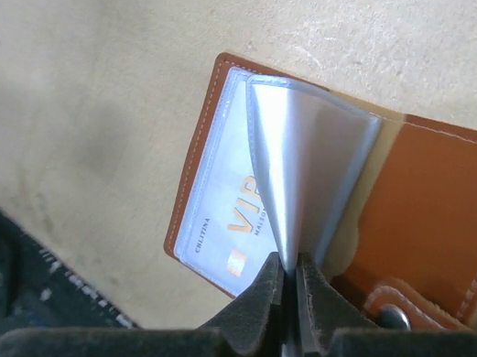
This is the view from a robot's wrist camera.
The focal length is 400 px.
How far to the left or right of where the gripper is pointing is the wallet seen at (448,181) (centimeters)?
Right 5.6 cm.
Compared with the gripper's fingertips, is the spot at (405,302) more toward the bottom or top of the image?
Bottom.
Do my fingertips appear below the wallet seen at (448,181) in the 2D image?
Yes.
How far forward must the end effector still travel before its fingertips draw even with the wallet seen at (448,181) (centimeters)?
Approx. 1.6 cm.
